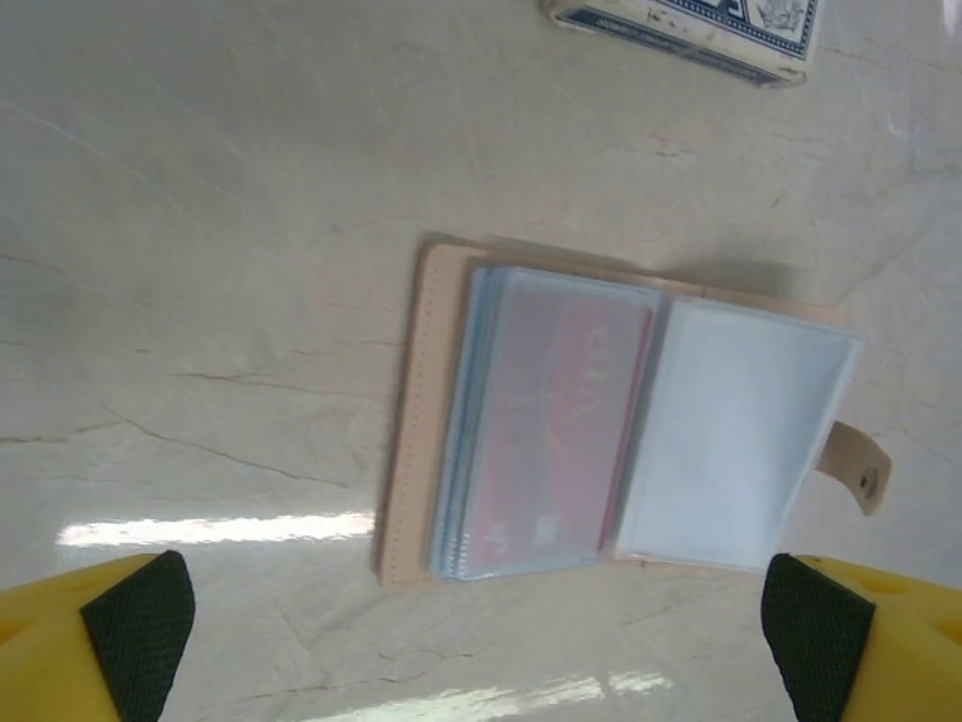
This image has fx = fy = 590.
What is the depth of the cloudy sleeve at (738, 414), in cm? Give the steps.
Actual span ≈ 9.6 cm
Opposite edges: (703, 565), (762, 311)
Apparent span = √((762 - 703)² + (565 - 311)²) = 261 px
Depth = focal length · actual span / apparent span = 590 · 9.6 / 261 = 21.7 cm
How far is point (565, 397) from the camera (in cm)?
18.1
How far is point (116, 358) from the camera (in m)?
0.135
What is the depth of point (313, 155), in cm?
14.3
